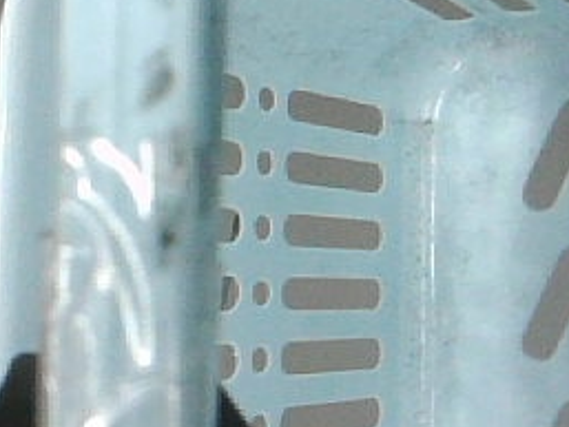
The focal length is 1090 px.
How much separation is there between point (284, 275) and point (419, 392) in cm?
6.2

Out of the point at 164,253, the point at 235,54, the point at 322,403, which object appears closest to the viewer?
the point at 164,253

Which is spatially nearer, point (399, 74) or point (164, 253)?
point (164, 253)

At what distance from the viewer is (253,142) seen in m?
0.291

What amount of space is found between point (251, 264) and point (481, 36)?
95 mm

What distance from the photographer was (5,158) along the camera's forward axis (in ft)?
0.730

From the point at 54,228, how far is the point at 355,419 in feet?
0.768

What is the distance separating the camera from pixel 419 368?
13.01 inches

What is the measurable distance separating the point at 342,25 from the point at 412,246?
0.074 metres

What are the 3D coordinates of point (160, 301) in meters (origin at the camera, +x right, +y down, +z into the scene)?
(-0.009, 0.007, 0.084)

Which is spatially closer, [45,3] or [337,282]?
[45,3]

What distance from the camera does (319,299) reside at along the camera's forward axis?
305 mm

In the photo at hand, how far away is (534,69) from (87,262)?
0.250m

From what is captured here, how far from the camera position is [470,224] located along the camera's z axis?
327 mm

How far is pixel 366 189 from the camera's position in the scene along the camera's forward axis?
0.320 metres

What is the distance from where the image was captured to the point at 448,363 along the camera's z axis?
32.9 centimetres

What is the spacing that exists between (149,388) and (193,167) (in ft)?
0.056

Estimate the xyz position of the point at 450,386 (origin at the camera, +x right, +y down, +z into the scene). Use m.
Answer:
(0.046, 0.049, 0.328)

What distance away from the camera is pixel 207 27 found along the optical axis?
0.082 metres

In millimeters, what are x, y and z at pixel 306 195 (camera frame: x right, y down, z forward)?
(6, -5, 301)

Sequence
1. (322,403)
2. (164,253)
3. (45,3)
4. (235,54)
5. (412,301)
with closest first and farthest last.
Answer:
(164,253), (45,3), (235,54), (322,403), (412,301)

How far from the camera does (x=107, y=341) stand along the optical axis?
8.4cm
